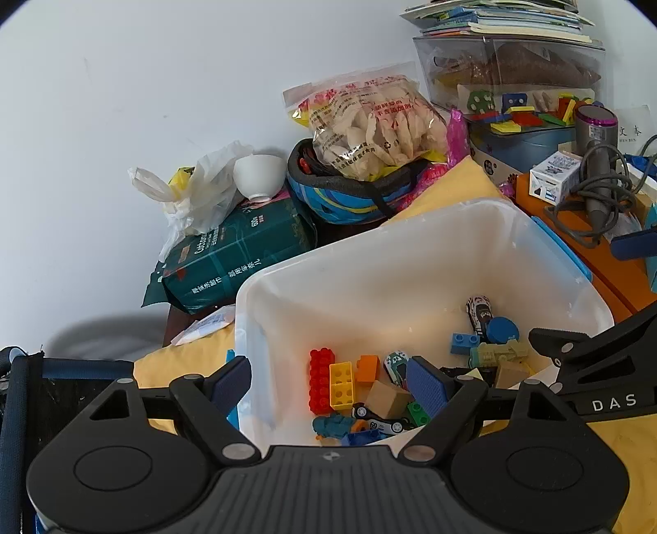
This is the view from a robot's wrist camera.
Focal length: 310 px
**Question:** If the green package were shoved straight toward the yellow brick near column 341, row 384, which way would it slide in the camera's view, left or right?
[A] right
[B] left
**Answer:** [A] right

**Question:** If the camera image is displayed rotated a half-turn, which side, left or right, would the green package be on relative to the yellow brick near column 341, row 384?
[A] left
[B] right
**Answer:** [B] right

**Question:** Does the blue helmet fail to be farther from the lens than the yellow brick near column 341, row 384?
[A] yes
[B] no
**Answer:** [B] no

